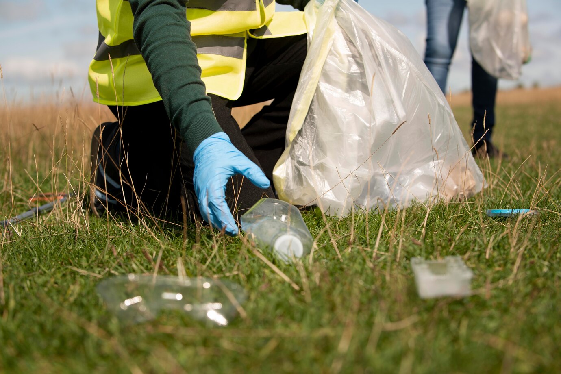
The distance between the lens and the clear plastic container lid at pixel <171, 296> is 1.1 m.
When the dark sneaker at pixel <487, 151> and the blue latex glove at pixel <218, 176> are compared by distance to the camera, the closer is the blue latex glove.
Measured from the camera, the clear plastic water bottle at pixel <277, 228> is 1.3 m away.
